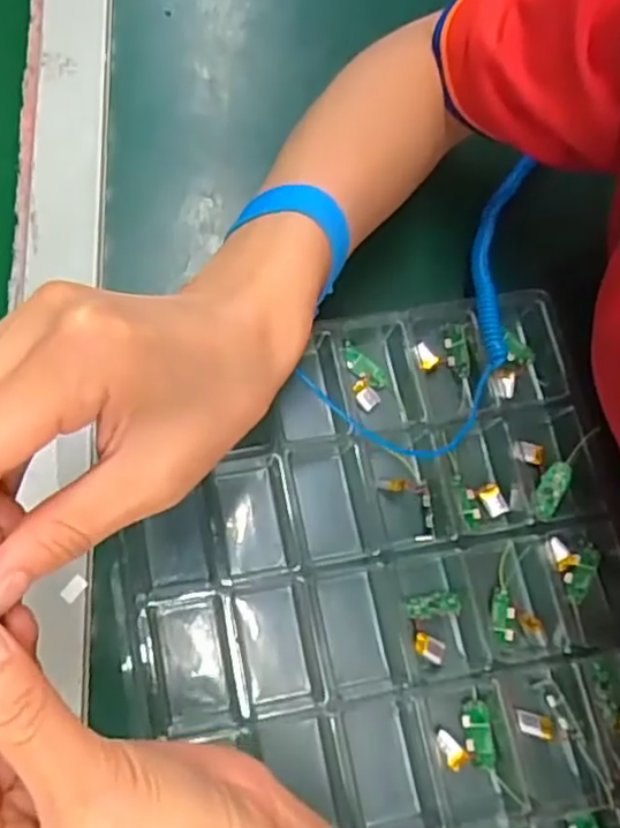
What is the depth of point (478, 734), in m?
0.34
